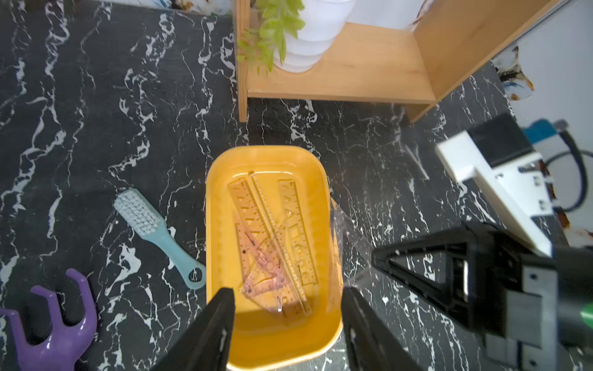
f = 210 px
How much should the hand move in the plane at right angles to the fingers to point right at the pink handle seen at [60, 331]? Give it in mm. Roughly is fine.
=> left: 260, down: 161
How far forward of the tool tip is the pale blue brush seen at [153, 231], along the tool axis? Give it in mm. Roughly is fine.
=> 158
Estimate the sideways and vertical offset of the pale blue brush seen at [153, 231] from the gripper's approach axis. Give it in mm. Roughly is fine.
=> left: 183, down: 93
